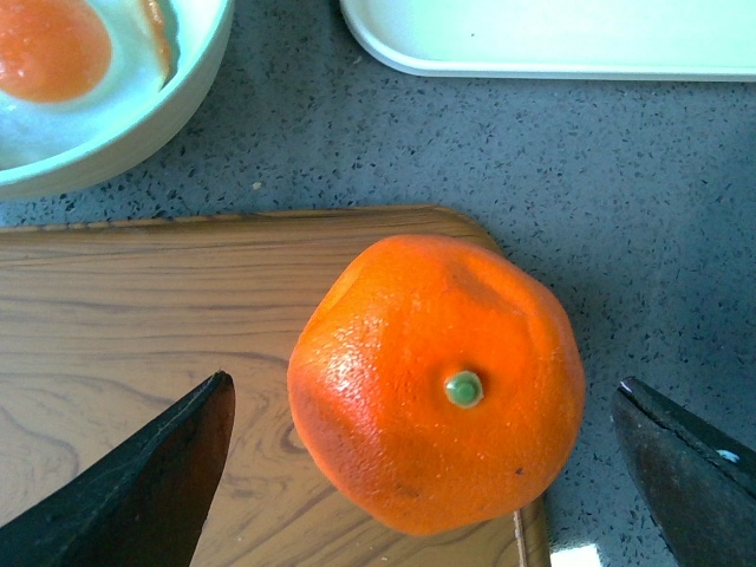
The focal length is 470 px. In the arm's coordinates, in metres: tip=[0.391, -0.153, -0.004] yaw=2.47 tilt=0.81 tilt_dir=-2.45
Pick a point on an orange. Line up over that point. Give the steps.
Orange: at (437, 383)
Going straight down, the gripper lands at: (418, 389)
Error right in the picture ~ 0.003 m
Error up in the picture ~ 0.001 m
Picture right, in the arm's axes = (cos(yaw), sin(yaw)) = (cos(2.47), sin(2.47)) = (-0.783, 0.622)
Picture up, in the arm's axes = (-sin(yaw), cos(yaw)) = (-0.622, -0.783)
Move = error right * picture right + error up * picture up = 0.003 * (-0.783, 0.622) + 0.001 * (-0.622, -0.783) = (-0.003, 0.001) m
Target = tip + move = (0.391, -0.153) + (-0.003, 0.001) = (0.388, -0.152) m
Length of the move = sqrt((-0.003)**2 + 0.001**2) = 0.003 m
Lined up before the move (within 0.02 m)? 0.003 < 0.02, so yes
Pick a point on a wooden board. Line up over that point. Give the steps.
Wooden board: at (122, 313)
Going straight down, the gripper lands at: (418, 389)
Error right in the picture ~ -0.078 m
Error up in the picture ~ 0.025 m
Picture right, in the arm's axes = (cos(yaw), sin(yaw)) = (cos(2.47), sin(2.47)) = (-0.783, 0.622)
Picture up, in the arm's axes = (-sin(yaw), cos(yaw)) = (-0.622, -0.783)
Move = error right * picture right + error up * picture up = -0.078 * (-0.783, 0.622) + 0.025 * (-0.622, -0.783) = (0.046, -0.068) m
Target = tip + move = (0.391, -0.153) + (0.046, -0.068) = (0.437, -0.221) m
Length of the move = sqrt(0.046**2 + (-0.068)**2) = 0.082 m
Lined up before the move (within 0.02 m)? 0.082 >= 0.02, so no
